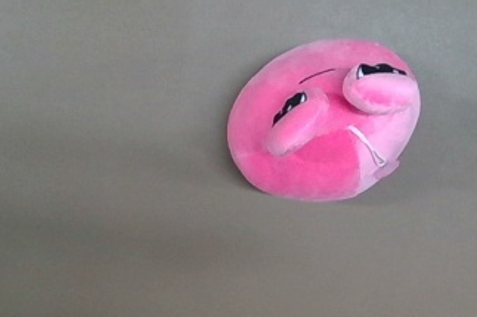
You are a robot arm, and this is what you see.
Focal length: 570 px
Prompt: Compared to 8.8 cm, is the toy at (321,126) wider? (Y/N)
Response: Y.

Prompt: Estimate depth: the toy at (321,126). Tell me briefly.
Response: Looks like 50.5 cm.

